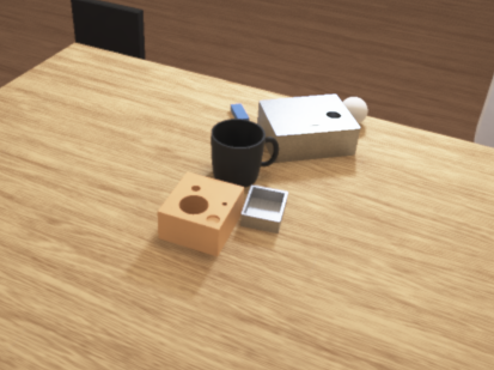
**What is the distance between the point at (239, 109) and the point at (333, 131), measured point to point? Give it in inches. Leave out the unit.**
9

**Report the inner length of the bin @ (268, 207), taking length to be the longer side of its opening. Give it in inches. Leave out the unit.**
3

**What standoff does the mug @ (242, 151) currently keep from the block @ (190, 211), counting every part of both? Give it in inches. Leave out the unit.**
2

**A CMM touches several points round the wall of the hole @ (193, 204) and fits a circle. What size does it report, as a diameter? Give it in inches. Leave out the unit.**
2

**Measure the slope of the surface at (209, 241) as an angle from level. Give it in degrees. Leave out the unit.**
90

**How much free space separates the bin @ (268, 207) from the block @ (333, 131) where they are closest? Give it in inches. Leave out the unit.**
4

